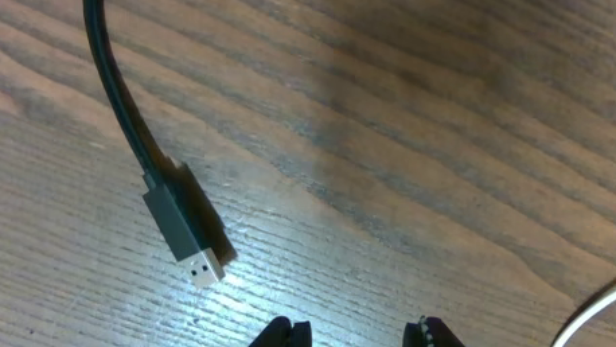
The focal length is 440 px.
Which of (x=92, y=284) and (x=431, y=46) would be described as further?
(x=92, y=284)

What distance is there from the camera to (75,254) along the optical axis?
17.4 cm

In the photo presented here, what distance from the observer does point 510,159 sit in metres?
0.16

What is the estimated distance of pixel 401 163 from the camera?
160mm

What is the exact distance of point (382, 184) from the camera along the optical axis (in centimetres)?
16.1

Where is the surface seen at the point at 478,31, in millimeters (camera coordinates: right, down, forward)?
(61, -51, 152)

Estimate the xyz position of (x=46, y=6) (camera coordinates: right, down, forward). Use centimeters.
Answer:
(-9.0, -5.8, 16.4)

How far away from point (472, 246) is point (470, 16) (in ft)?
0.28

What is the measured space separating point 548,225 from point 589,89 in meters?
0.05

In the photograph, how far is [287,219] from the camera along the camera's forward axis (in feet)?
0.54

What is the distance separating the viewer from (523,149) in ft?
0.51

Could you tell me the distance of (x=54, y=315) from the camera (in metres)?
0.18

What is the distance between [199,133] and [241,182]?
2.3 centimetres

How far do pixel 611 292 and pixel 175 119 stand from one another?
18.0cm

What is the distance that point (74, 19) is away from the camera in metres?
0.16

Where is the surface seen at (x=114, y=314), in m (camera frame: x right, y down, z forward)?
(-0.074, 0.054, 0.175)

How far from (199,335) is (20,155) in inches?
3.67

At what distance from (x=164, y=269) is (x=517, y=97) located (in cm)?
14.7

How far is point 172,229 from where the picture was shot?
0.16m
